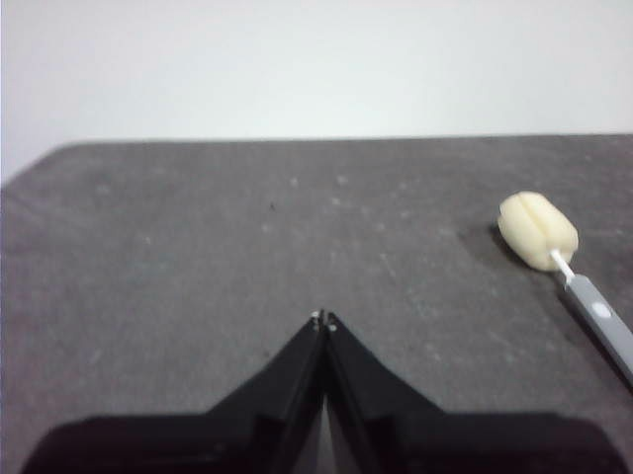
Looking through the camera, the surface at (x=31, y=278) is about 38.7 centimetres away.
The real-world distance between the surface at (x=592, y=209) and the surface at (x=31, y=278) is approximately 58.9 centimetres.
The distance between the camera and the surface at (x=592, y=209) comes out to 53.1 centimetres.
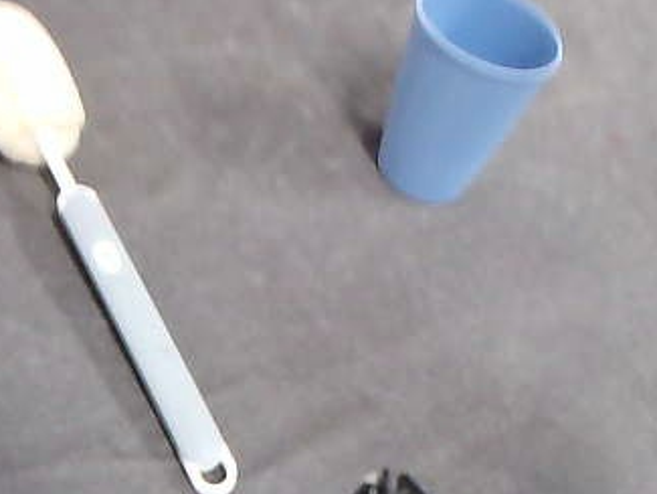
Looking through the camera, the surface at (x=233, y=19) is about 61.2 centimetres away.
The real-world distance between the surface at (x=100, y=440) and the surface at (x=304, y=375) is approximately 9.8 centimetres.
The distance between the camera and the surface at (x=100, y=440) comes out to 38.3 centimetres.
